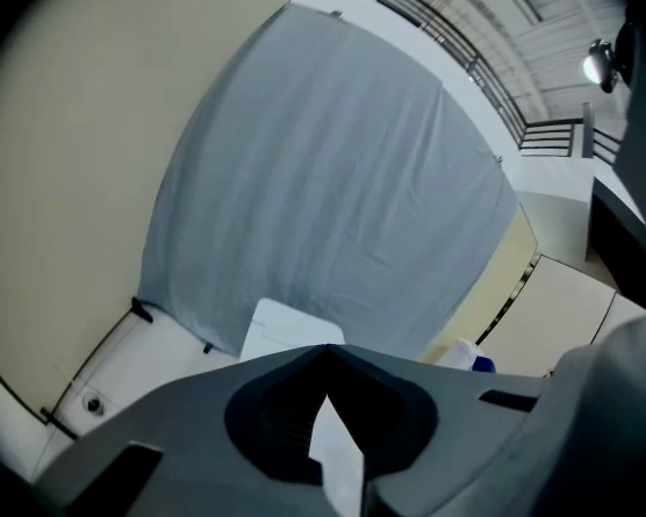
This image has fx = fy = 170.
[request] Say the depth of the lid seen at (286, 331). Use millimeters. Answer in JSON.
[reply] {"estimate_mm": 625}
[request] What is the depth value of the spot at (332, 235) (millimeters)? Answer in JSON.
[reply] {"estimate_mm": 777}
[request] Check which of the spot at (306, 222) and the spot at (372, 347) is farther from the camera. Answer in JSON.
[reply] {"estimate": "spot at (372, 347)"}
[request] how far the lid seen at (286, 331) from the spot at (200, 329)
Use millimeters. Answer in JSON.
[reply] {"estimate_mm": 614}
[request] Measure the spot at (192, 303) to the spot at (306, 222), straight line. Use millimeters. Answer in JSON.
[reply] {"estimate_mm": 759}
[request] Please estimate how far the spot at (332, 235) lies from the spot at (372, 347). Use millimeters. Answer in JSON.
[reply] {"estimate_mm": 813}
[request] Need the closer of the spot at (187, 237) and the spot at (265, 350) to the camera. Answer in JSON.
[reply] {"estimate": "spot at (265, 350)"}
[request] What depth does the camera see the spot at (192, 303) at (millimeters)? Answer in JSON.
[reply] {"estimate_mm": 823}
